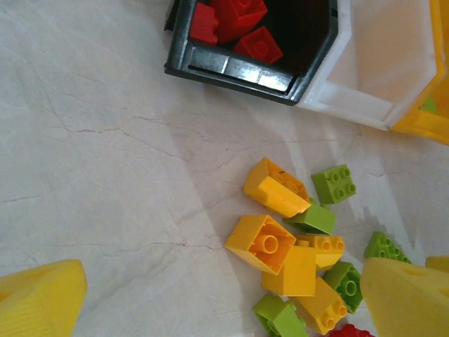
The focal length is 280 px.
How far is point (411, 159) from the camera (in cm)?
34.6
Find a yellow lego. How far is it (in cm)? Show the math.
Location: (271, 186)
Opposite edges: (250, 172), (305, 209)
Span in pixels = sqrt((305 - 250)^2 + (209 - 172)^2) = 66 px
Physical span: about 5.5 cm
Distance from the camera = focal length * physical span / span in pixels = 280 * 5.5 / 66 = 23.3 cm
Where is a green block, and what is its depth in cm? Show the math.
Location: (334, 185)
Opposite edges: (316, 192), (350, 179)
Span in pixels = sqrt((350 - 316)^2 + (192 - 179)^2) = 36 px
Physical span: about 3.6 cm
Distance from the camera = focal length * physical span / span in pixels = 280 * 3.6 / 36 = 28.0 cm
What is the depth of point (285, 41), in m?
0.258
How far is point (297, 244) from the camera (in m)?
0.231
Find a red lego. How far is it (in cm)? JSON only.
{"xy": [257, 45], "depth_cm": 24.4}
